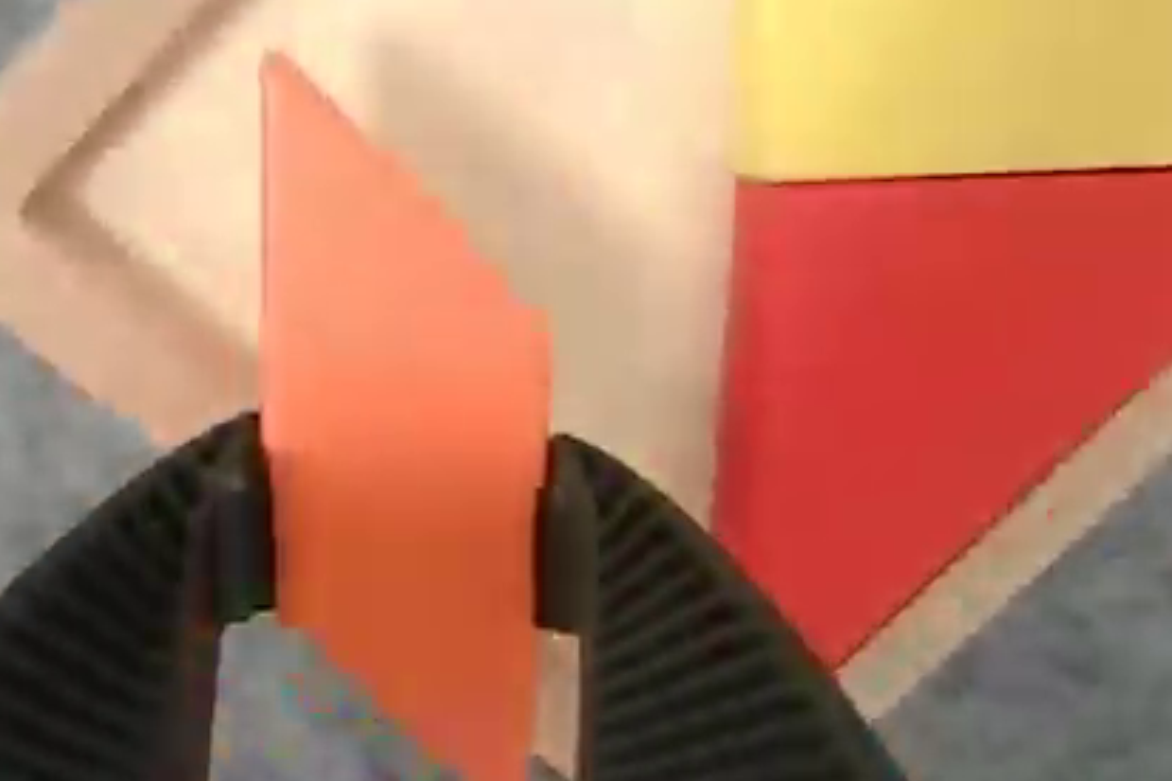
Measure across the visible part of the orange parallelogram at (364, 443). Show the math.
True span ~ 2.7 cm
Opposite edges: (262, 443), (546, 443)
Span in the image = 546 - 262 = 284 px
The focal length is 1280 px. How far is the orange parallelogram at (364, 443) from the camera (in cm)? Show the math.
Distance = focal length * true span / span in the image = 1280 * 2.7 / 284 = 12.2 cm
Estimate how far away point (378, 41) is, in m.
0.131
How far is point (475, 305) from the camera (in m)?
0.118
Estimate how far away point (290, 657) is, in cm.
14.8
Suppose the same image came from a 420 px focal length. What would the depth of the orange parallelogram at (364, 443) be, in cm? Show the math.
Distance = focal length * true span / span in the image = 420 * 2.7 / 284 = 4.0 cm
